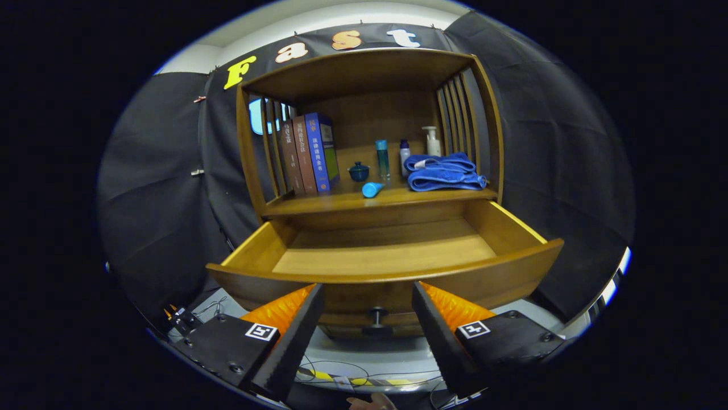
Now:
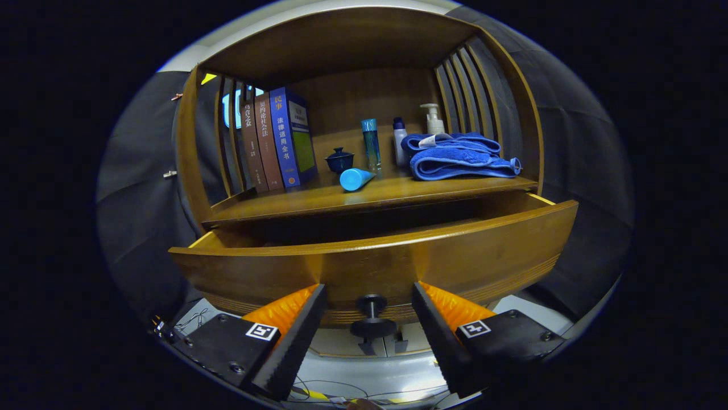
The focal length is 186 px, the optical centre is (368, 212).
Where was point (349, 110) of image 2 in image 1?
[366, 128]
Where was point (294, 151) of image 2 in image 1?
[326, 164]
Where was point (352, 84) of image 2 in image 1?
[368, 107]
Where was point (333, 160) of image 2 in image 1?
[353, 172]
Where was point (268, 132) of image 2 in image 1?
[305, 149]
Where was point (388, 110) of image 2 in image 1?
[397, 128]
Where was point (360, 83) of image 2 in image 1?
[375, 106]
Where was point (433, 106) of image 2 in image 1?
[432, 128]
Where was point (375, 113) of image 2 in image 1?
[386, 130]
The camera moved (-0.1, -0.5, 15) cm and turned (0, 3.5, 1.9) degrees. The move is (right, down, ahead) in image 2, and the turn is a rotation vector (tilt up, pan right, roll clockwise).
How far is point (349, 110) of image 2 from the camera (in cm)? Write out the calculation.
In image 1: (366, 128)
Lens distortion: too large to triangulate
Estimated depth ≈ 45.7 cm
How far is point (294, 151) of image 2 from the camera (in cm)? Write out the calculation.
In image 1: (326, 164)
Lens distortion: too large to triangulate
Estimated depth ≈ 36.1 cm
